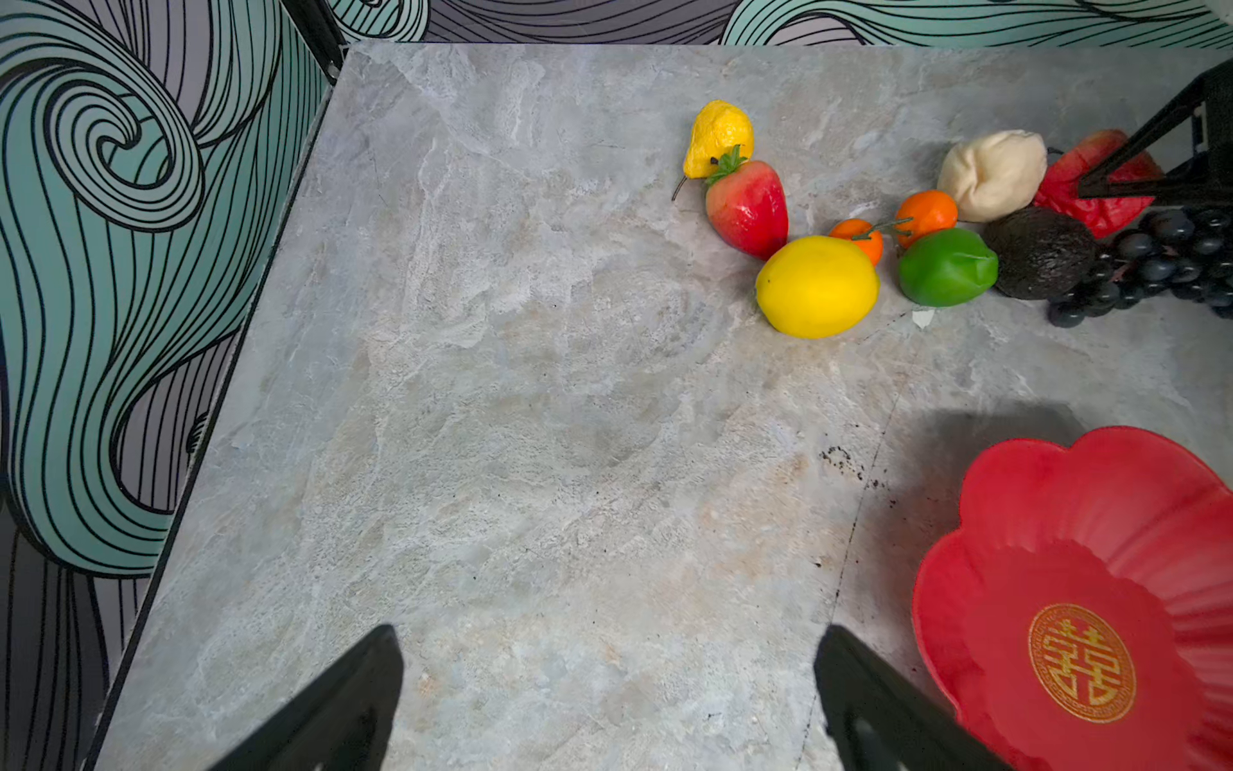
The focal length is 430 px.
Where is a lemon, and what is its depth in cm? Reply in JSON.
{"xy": [819, 279], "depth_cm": 30.0}
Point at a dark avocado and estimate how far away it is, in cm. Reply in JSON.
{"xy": [1042, 242], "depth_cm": 31.5}
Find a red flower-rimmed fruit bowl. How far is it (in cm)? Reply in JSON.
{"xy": [1072, 603], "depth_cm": 27.5}
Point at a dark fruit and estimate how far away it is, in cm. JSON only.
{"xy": [1068, 314], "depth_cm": 33.1}
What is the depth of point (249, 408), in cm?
33.6
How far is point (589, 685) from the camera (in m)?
0.27
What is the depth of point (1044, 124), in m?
0.42
